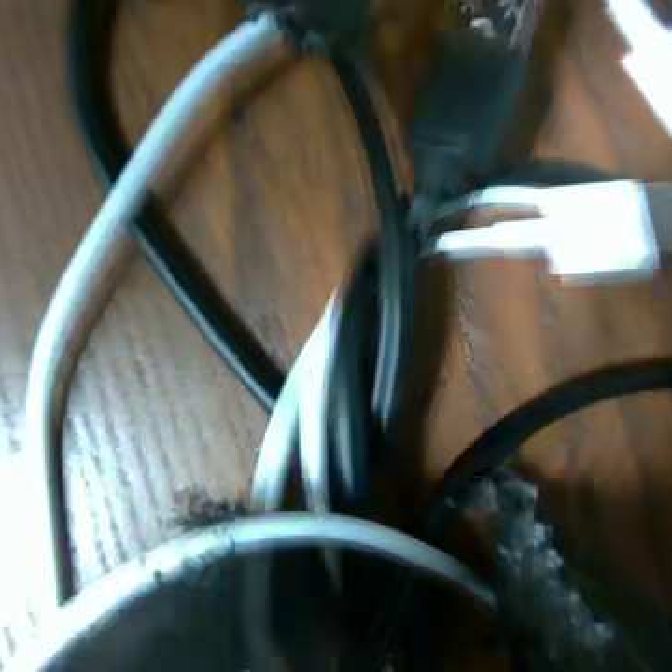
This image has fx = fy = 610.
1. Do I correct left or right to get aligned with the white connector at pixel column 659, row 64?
right
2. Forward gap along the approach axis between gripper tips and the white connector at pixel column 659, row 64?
0.045 m
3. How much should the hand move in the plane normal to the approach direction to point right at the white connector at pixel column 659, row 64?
0.055 m right, then 0.070 m up
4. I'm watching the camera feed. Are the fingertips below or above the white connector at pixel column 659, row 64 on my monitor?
below
